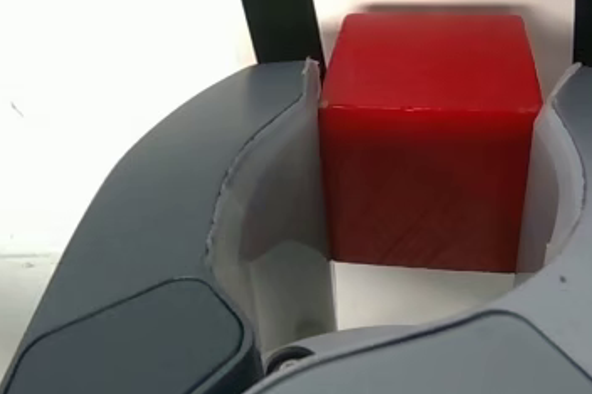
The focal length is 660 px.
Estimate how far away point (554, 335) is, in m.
0.062
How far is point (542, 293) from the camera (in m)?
0.066
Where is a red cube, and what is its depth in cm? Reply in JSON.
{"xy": [429, 105], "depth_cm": 11.5}
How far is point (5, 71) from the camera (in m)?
0.188
